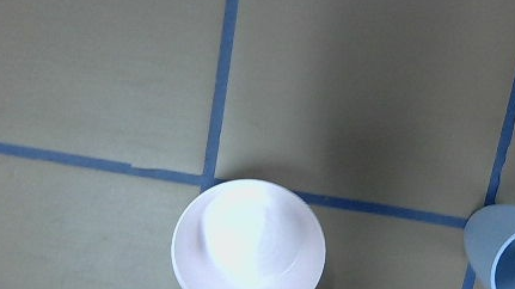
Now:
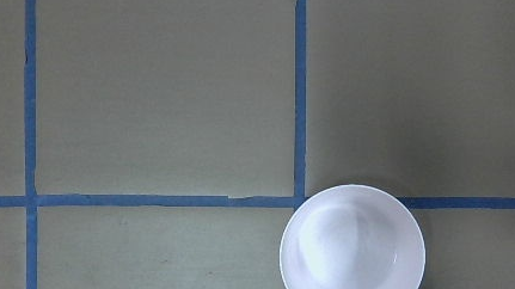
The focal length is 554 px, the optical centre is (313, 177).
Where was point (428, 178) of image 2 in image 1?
[346, 179]
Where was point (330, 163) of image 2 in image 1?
[245, 147]
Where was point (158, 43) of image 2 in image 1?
out of view
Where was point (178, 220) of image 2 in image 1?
[76, 180]
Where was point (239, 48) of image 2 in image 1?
[162, 4]
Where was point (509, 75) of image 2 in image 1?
[450, 86]
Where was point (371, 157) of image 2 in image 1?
[290, 147]
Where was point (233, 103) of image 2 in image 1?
[149, 65]
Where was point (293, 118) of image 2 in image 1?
[212, 93]
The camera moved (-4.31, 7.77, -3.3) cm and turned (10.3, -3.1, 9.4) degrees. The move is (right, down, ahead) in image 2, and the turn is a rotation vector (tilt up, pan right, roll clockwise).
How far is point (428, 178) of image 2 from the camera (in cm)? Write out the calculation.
In image 1: (346, 179)
Lens distortion: small
With the camera's turn undone = (346, 179) rotated by (-10.3, 3.1, -9.4) degrees = (385, 271)
Disparity in y = 271 - 178 = 93 px
Pixels from centre = 271 - 177 = 94 px
Depth = (focal length * move down - pixels from centre * move ahead) / disparity = (554 * 7.77 - 94 * (-3.3)) / 93 = (4304.58 - (-310.2)) / 93 = 4614.78 / 93 = 49.6 cm
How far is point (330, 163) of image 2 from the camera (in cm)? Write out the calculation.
In image 1: (245, 147)
Lens distortion: small
With the camera's turn undone = (245, 147) rotated by (-10.3, 3.1, -9.4) degrees = (279, 256)
Disparity in y = 256 - 163 = 93 px
Pixels from centre = 256 - 177 = 79 px
Depth = (focal length * move down - pixels from centre * move ahead) / disparity = (554 * 7.77 - 79 * (-3.3)) / 93 = (4304.58 - (-260.7)) / 93 = 4565.28 / 93 = 49.1 cm
